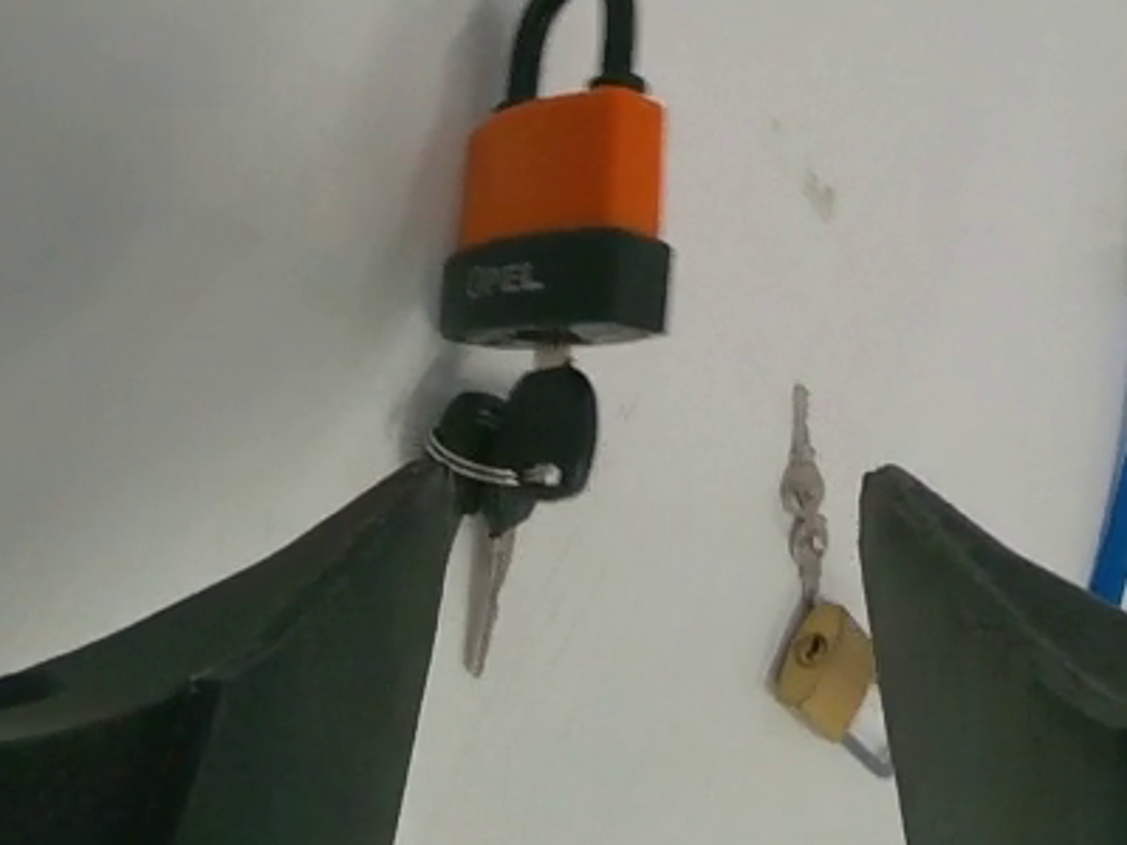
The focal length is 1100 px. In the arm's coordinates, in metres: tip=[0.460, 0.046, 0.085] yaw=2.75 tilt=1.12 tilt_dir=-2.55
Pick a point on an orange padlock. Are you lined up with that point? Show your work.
Orange padlock: pixel (560, 264)
Going straight down, the gripper lands at: (353, 446)
Offset right in the picture ≈ 0.016 m
Offset up in the picture ≈ 0.032 m
Picture right, in the arm's axes = (cos(yaw), sin(yaw)) = (cos(2.75), sin(2.75)) = (-0.924, 0.382)
Picture up, in the arm's axes = (-sin(yaw), cos(yaw)) = (-0.382, -0.924)
Move = offset right · picture right + offset up · picture up = 0.016 · (-0.924, 0.382) + 0.032 · (-0.382, -0.924) = (-0.027, -0.023) m
Goal = tip + move = (0.460, 0.046) + (-0.027, -0.023) = (0.433, 0.023) m
Length of the move = √((-0.027)² + (-0.023)²) = 0.035 m
Lined up (within 0.02 m)? 0.035 ≥ 0.02, so no
